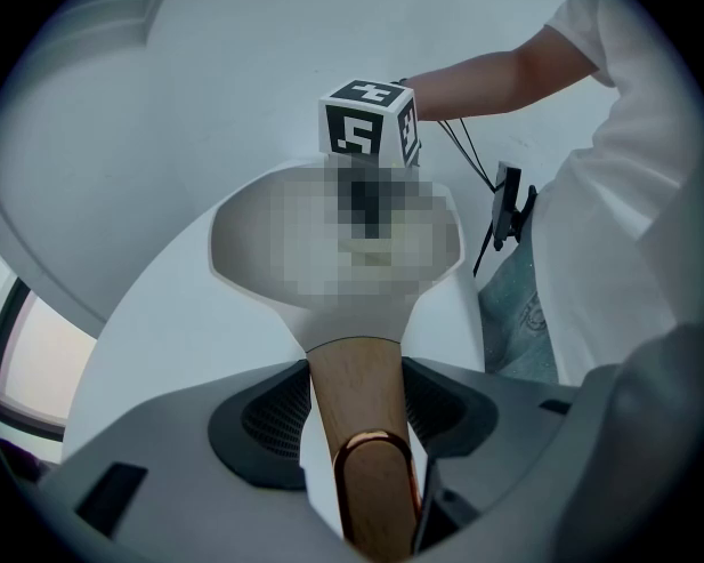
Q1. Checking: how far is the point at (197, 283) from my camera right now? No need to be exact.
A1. around 23 cm

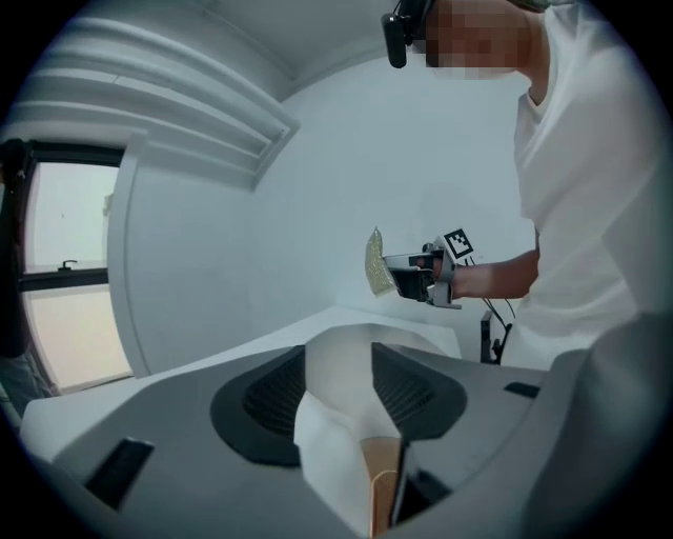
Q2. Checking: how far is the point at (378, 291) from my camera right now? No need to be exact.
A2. around 29 cm

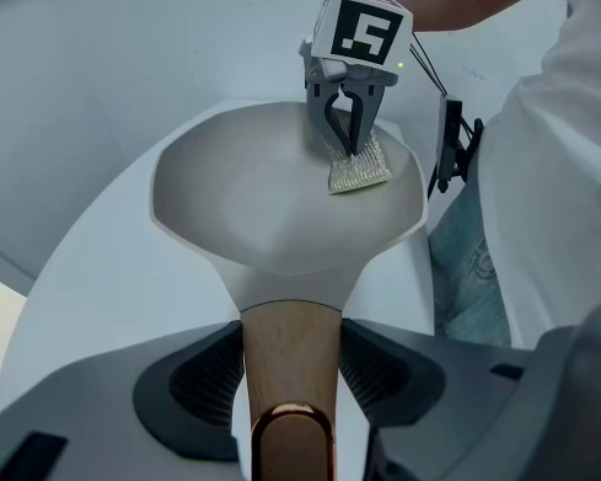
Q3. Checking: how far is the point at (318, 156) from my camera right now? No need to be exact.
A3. around 28 cm

